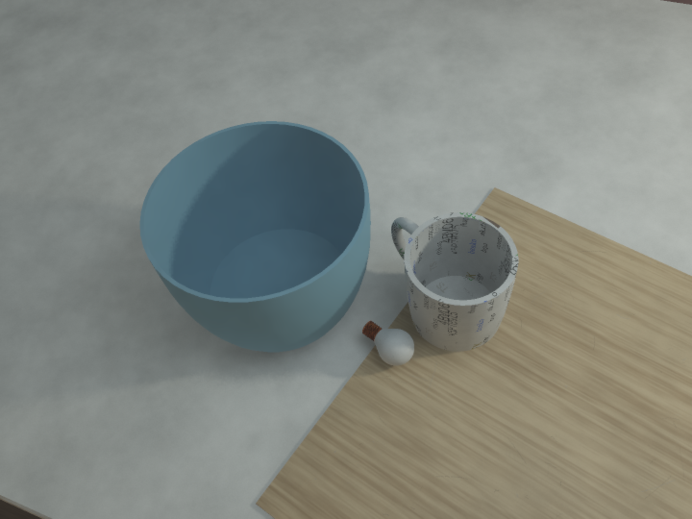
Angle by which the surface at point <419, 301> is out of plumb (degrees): 1
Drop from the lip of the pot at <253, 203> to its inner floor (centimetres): 12
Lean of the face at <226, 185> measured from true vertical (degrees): 8
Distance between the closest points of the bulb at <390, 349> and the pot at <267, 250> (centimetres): 2
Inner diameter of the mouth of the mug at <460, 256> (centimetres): 8
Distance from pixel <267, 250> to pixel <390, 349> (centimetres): 17
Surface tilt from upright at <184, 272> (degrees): 14
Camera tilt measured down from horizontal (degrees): 55
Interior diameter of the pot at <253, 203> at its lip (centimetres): 18
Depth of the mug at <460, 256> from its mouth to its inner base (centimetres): 8
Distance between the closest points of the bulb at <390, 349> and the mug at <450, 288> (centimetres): 1
